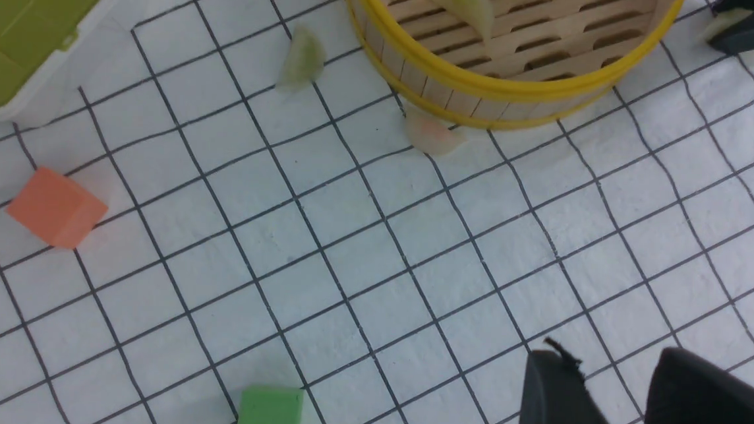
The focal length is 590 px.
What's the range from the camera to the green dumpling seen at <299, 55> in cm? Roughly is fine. Roughly 42 centimeters
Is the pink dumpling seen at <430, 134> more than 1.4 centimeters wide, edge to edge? Yes
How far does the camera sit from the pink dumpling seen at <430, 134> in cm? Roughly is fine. Roughly 41 centimeters
